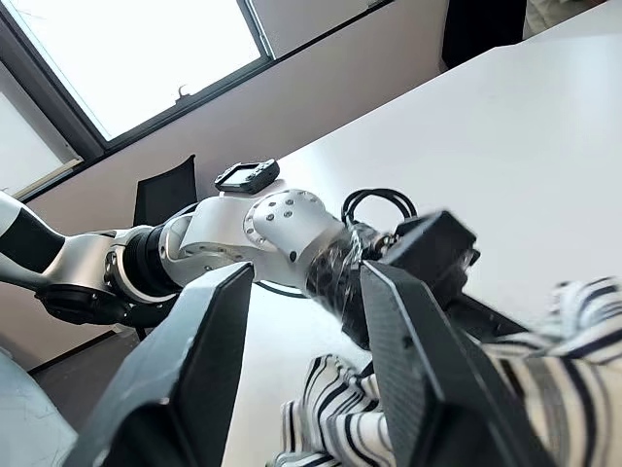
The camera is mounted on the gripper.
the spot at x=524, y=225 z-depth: 26cm
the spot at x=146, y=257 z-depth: 24cm
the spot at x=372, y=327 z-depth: 9cm
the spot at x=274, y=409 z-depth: 23cm
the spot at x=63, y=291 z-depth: 24cm
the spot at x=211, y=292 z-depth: 7cm
